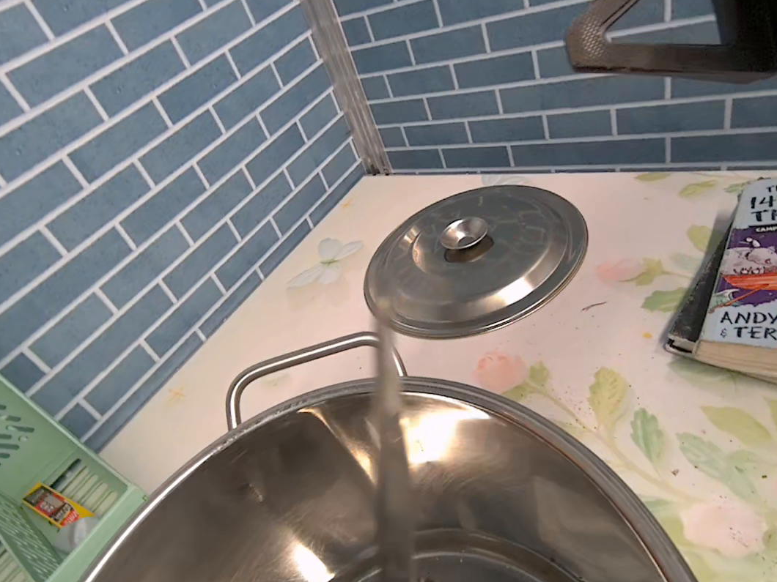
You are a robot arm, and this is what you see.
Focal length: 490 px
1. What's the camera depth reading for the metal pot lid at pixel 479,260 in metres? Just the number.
0.536
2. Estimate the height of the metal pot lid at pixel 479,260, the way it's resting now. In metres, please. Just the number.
0.029
